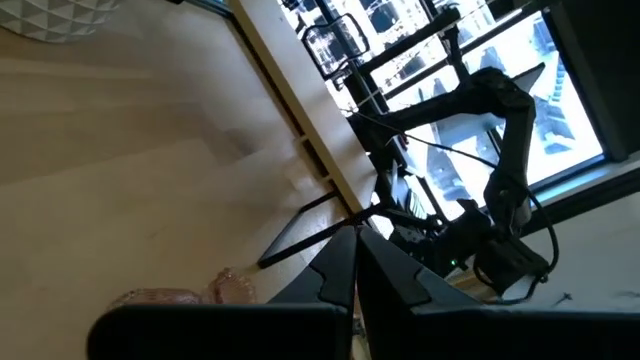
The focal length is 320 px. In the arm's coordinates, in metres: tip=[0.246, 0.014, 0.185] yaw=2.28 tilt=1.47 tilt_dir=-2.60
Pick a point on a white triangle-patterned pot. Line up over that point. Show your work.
White triangle-patterned pot: at (50, 20)
Spot straight below the gripper: below the image
Gap right in the image ≈ -0.164 m
Gap up in the image ≈ 0.200 m
Image right, in the arm's axes = (cos(yaw), sin(yaw)) = (cos(2.28), sin(2.28)) = (-0.651, 0.759)
Image up, in the arm's axes = (-sin(yaw), cos(yaw)) = (-0.759, -0.651)
Move = gap right · image right + gap up · image up = -0.164 · (-0.651, 0.759) + 0.200 · (-0.759, -0.651) = (-0.045, -0.255) m
Target = tip + move = (0.246, 0.014) + (-0.045, -0.255) = (0.201, -0.241) m
Distance to move = √((-0.045)² + (-0.255)²) = 0.259 m
Lined up already (within 0.02 m)? 0.259 ≥ 0.02, so no
